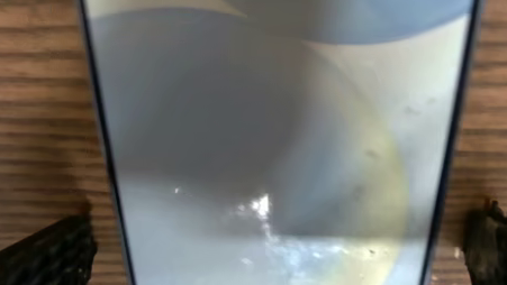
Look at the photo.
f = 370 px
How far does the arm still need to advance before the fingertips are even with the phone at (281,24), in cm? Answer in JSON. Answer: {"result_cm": 0.7}
